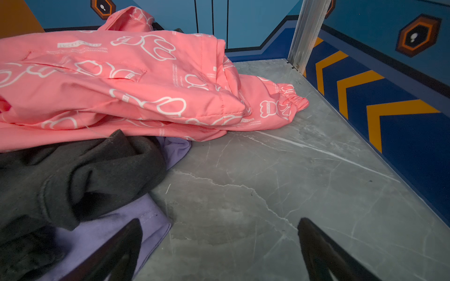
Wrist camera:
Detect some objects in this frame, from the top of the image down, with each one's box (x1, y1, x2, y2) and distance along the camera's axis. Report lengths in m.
1. pink jacket: [0, 7, 309, 152], 0.151 m
2. black cloth garment: [0, 130, 166, 245], 0.104 m
3. purple cloth garment: [156, 137, 191, 170], 0.202 m
4. purple cloth garment: [38, 194, 171, 281], 0.143 m

